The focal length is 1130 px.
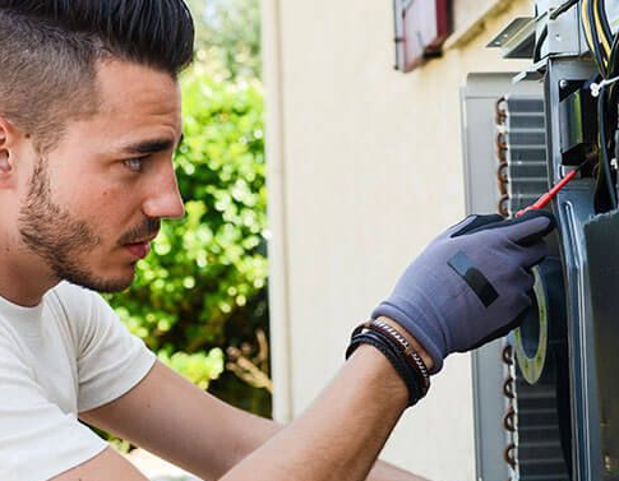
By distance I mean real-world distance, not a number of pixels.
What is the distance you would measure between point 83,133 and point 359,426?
0.52 meters

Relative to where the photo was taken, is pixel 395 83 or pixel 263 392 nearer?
pixel 395 83

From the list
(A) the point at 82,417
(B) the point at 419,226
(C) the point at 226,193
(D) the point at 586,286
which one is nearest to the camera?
(D) the point at 586,286

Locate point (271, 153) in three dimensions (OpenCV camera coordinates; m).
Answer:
(-0.25, -0.57, 7.60)

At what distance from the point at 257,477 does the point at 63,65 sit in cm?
59

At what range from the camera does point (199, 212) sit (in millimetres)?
8408

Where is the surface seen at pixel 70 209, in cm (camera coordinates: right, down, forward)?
(-30, -4, 145)

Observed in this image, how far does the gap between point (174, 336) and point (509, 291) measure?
760 centimetres

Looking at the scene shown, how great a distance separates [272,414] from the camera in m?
8.83

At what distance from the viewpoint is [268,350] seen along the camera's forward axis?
915cm

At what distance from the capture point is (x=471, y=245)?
1341 mm

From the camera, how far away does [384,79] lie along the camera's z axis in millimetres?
4683

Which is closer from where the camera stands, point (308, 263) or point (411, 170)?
point (411, 170)

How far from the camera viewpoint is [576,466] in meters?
1.30

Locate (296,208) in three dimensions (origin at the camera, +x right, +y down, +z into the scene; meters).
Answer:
(-0.08, -0.20, 7.27)

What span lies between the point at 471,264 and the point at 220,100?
7.35m

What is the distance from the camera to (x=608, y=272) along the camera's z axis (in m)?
1.15

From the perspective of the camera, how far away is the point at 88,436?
1.25 meters

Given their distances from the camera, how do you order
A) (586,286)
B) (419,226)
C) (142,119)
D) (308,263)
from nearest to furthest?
(586,286)
(142,119)
(419,226)
(308,263)

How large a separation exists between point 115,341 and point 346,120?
377cm

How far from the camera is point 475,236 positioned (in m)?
1.36

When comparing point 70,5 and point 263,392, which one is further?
point 263,392

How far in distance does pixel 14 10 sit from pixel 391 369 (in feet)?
2.32
